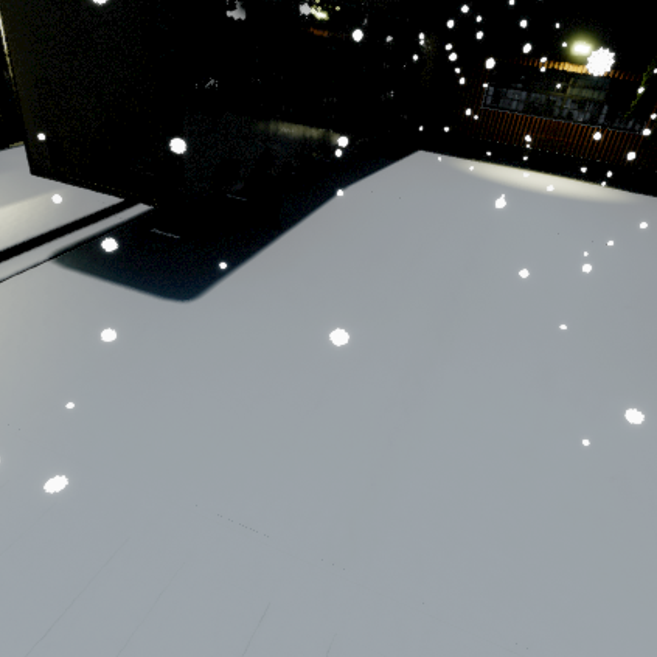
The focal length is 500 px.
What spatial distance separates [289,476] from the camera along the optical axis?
16.5 feet

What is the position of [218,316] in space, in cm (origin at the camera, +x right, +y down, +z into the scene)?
(-164, -15, 745)

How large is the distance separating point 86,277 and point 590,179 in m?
18.5

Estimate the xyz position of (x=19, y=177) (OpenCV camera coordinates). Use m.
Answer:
(-6.49, -3.11, 10.72)

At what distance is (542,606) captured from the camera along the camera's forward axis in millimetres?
4078

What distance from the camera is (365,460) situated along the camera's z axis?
17.3 feet

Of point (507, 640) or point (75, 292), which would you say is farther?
point (75, 292)

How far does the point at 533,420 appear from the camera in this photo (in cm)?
610

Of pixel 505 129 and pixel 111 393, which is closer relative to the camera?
pixel 111 393

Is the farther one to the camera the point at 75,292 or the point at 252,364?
the point at 75,292

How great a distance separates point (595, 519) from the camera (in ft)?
16.1

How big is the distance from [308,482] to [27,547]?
2529 mm

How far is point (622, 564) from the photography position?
14.7ft

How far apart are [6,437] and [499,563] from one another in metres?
5.07

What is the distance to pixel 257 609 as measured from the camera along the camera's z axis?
3.83 meters

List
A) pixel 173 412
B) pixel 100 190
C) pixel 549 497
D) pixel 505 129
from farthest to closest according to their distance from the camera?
pixel 505 129
pixel 100 190
pixel 173 412
pixel 549 497

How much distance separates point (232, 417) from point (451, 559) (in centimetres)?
279

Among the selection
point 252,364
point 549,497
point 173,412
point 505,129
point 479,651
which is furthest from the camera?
point 505,129

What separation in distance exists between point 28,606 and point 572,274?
9997 mm

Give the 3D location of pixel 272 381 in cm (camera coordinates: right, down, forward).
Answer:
(-71, 69, 627)

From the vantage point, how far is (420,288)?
8802mm

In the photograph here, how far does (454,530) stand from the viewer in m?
4.65

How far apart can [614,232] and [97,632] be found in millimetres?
13448
